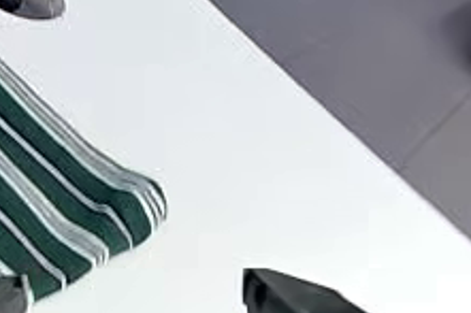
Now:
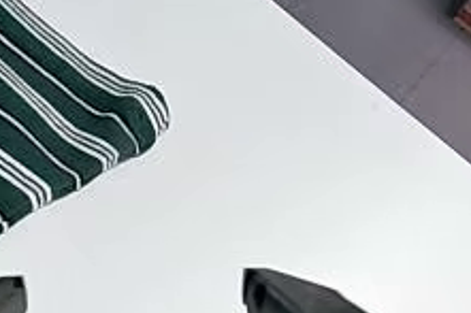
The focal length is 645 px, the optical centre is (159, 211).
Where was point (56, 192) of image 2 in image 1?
[38, 294]
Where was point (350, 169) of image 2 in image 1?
[353, 269]
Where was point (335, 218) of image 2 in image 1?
out of view
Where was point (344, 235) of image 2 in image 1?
out of view
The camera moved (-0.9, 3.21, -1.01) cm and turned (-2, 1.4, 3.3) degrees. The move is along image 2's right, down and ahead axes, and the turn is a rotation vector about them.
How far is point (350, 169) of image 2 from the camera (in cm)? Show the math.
Match in image 1: (353, 269)
Lens distortion: small
Without the rotation = (353, 269) rotated by (2, -1.4, -3.3) degrees = (338, 235)
Shift in y = 235 - 169 = 66 px
Pixels from centre = 235 - 211 = 24 px
Depth = (focal length · move down - pixels from centre · move ahead) / shift = (645 · 3.21 - 24 · (-1.01)) / 66 = (2070.45 - (-24.24)) / 66 = 2094.69 / 66 = 31.7 cm
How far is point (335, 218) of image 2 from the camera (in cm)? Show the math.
Match in image 1: out of view, so can't triangulate
Depth by eye ≈ 29.1 cm
